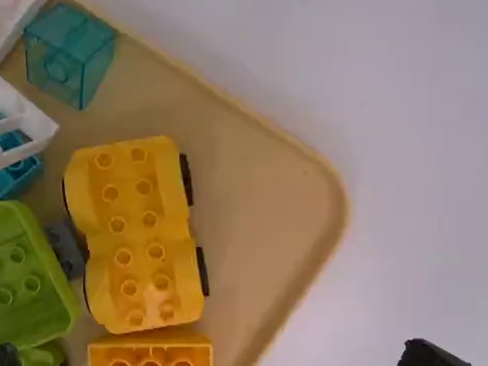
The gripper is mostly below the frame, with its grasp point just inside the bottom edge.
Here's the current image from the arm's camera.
Along the approach direction, how far is the tan tray located at (x=338, y=192) past the fingertips? No need to be exact.
around 0.13m

side-to-side offset of the tan tray located at (x=338, y=192) from fingertips
No need to be exact.
right: 0.07m

